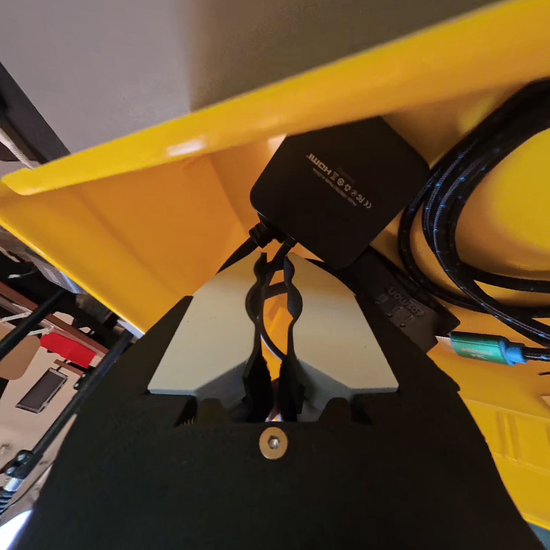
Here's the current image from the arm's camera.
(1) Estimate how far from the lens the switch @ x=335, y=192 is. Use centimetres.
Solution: 10.9
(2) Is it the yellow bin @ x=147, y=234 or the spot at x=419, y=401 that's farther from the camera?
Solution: yellow bin @ x=147, y=234
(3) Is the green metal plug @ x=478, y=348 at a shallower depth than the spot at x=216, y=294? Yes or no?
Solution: no
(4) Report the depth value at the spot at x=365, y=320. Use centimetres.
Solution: 8.3
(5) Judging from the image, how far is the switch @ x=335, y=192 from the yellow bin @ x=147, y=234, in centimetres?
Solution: 9.6
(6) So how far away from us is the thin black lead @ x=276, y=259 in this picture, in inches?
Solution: 5.1
